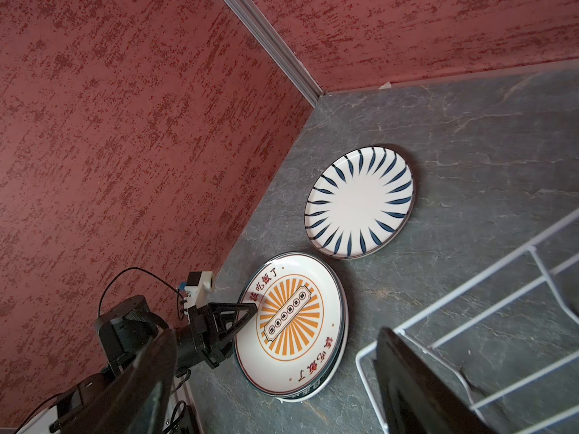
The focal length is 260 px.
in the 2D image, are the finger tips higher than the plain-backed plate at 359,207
No.

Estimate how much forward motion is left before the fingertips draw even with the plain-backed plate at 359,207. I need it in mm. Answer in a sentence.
Looking down the gripper's axis, the fingertips are behind the plain-backed plate at 359,207 by 324 millimetres.

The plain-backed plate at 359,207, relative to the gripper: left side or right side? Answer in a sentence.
To reach the plain-backed plate at 359,207, the hand has to go right.

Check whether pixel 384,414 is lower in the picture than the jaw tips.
Yes.

